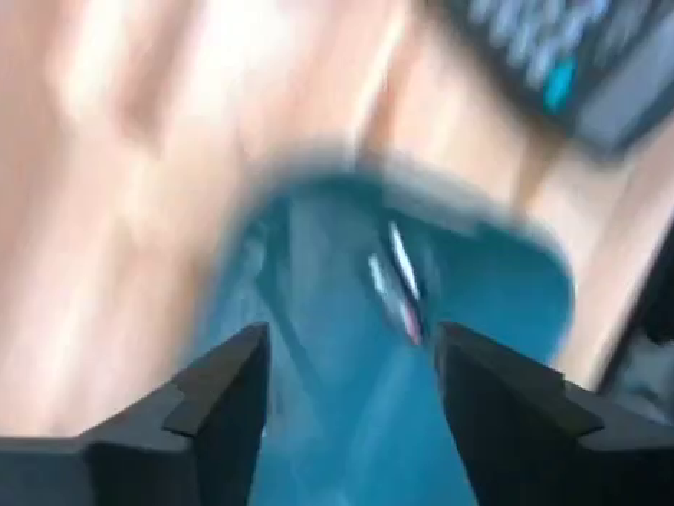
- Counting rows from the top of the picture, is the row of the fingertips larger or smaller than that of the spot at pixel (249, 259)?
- larger
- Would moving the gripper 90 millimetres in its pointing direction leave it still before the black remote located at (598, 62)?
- yes
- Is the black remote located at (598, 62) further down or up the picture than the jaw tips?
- up
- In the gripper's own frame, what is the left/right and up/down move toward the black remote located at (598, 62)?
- 0.130 metres to the right and 0.071 metres up
